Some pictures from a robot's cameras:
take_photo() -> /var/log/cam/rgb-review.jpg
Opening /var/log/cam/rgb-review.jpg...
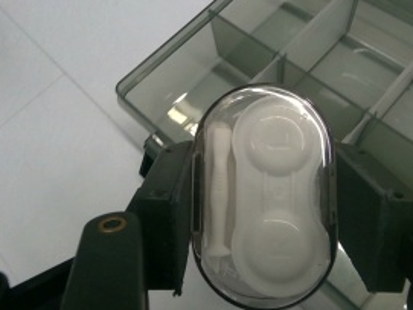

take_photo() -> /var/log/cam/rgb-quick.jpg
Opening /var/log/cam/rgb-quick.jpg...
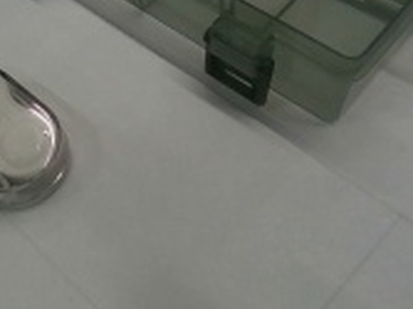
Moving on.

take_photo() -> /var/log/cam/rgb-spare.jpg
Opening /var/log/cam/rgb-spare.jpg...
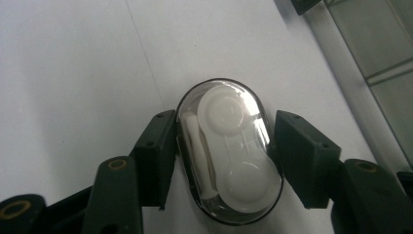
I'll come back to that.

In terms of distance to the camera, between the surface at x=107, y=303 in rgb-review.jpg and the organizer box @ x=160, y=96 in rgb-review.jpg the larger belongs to the organizer box @ x=160, y=96 in rgb-review.jpg.
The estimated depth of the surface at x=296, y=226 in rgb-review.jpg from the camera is 7.7 centimetres.
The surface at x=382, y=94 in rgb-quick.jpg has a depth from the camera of 21.5 centimetres.
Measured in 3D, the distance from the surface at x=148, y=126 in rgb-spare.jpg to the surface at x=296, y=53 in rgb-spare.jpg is 8.9 centimetres.
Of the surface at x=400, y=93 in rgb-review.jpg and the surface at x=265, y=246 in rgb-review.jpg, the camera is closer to the surface at x=265, y=246 in rgb-review.jpg.
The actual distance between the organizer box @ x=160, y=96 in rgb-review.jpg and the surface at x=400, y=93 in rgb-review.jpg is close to 13.2 centimetres.
